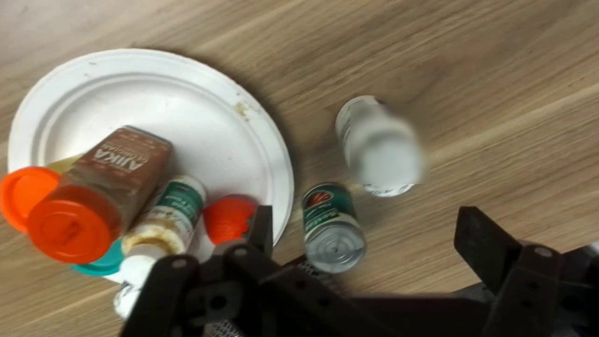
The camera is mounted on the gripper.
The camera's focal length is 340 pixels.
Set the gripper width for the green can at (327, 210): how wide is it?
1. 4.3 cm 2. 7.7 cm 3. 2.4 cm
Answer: 1
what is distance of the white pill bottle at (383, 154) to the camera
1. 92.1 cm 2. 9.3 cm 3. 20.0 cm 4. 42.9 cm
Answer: 3
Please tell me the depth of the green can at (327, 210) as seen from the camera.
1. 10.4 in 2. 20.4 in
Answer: 1
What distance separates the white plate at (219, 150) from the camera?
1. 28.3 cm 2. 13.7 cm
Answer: 1
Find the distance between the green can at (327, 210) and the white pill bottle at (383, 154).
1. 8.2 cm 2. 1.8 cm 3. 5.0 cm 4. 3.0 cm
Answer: 1
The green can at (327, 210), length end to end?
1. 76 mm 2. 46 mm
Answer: 1
